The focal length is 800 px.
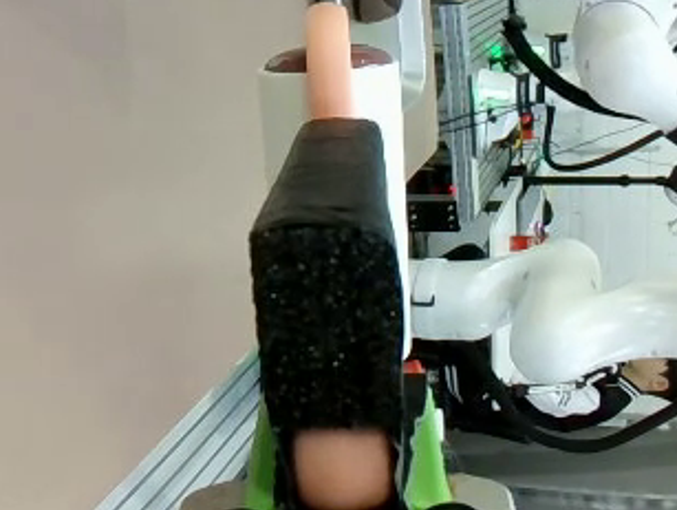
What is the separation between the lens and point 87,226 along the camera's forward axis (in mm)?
466

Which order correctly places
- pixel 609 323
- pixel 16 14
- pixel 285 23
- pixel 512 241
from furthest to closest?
pixel 512 241 > pixel 609 323 > pixel 285 23 > pixel 16 14

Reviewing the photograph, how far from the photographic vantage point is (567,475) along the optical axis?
3.831m

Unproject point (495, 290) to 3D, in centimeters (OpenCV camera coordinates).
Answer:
(21.2, 4.9, 107.2)

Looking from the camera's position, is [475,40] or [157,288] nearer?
[157,288]

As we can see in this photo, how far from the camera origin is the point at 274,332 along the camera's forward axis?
0.321 feet

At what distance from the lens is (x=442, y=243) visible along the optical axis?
2.445 metres

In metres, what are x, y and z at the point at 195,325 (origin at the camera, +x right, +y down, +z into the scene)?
(-0.107, 0.054, 0.593)

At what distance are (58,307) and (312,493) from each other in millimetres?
379

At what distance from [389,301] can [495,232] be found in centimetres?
231.3

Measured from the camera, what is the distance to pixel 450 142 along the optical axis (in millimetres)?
2181

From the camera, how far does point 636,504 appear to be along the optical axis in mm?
3613

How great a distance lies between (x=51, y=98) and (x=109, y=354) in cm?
16.7

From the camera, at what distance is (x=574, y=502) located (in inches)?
145.13

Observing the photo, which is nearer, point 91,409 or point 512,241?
point 91,409

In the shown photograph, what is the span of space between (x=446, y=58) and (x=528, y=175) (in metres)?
0.657

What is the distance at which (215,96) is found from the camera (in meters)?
0.596

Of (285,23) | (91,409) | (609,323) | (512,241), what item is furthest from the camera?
(512,241)

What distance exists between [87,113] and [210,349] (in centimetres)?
22.8

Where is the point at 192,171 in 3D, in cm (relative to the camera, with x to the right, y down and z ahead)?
(-10.6, -6.1, 57.7)

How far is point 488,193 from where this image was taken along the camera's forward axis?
240.0 cm

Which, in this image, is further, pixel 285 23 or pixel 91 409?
pixel 285 23

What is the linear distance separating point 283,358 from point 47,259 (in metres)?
0.374
